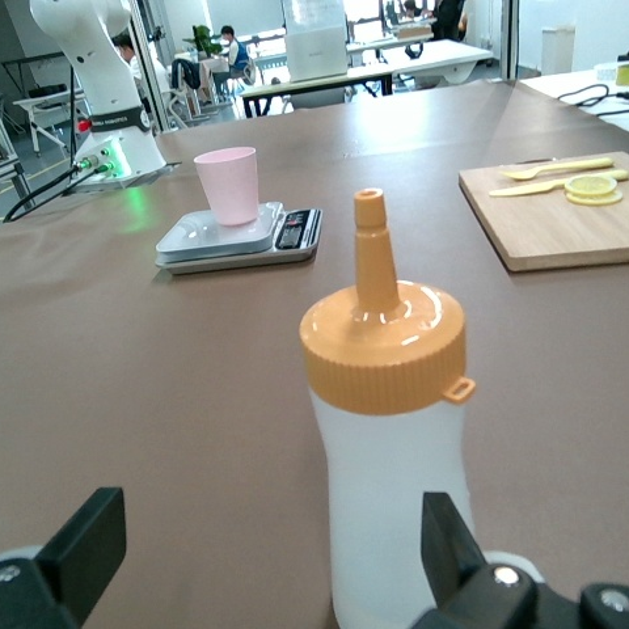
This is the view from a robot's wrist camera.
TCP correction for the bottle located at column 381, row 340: 3.1 centimeters right and 5.4 centimeters up
